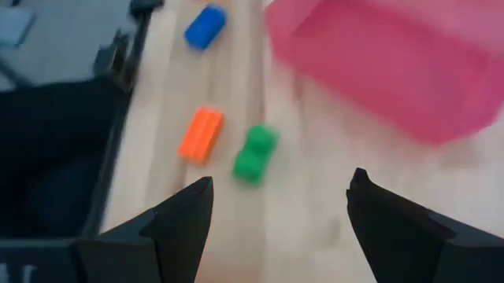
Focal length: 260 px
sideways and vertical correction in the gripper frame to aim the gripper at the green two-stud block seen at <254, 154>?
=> left by 0.9 cm; down by 5.1 cm
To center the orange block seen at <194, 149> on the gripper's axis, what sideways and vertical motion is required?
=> left by 7.8 cm; down by 5.5 cm
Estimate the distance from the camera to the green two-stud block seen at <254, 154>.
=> 27.0 cm
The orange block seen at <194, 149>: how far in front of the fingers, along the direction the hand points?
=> 17.5 cm
